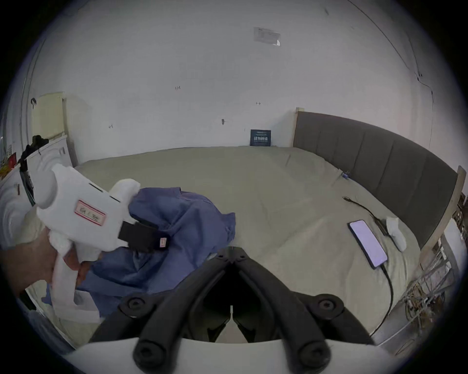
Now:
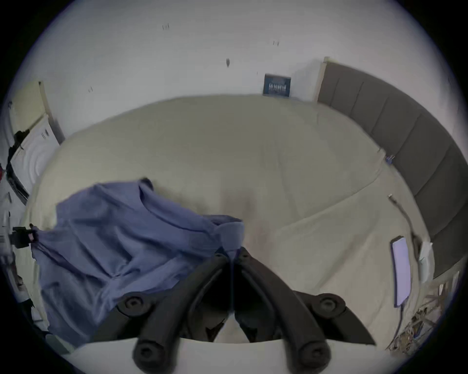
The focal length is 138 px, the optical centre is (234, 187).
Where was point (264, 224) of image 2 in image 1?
[246, 215]
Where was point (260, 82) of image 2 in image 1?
[247, 136]
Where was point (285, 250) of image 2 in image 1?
[258, 226]
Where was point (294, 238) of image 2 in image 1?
[264, 221]
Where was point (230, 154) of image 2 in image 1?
[227, 185]
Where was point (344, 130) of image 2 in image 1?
[309, 164]
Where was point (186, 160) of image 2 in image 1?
[201, 188]
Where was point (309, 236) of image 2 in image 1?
[273, 220]
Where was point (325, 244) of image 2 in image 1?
[284, 224]
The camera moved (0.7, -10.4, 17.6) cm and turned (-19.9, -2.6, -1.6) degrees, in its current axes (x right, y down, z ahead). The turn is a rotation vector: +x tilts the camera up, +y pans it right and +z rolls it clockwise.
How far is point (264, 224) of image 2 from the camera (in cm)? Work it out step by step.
Match in image 1: (246, 215)
Lens distortion: small
Without the rotation = (246, 215) rotated by (19.9, 2.6, 1.6) degrees = (252, 167)
Parallax in y = 167 − 224 = -57 px
Pixels from centre = 167 − 187 = -20 px
Depth = (focal length × move down − pixels from centre × move ahead) / parallax = (138 × (-10.4) − (-20) × 17.6) / (-57) = (-1435.2 − (-352)) / (-57) = -1083.2 / (-57) = 19.0 cm
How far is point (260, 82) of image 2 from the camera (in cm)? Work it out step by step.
Match in image 1: (247, 136)
Lens distortion: too large to triangulate
Depth ≈ 68.2 cm
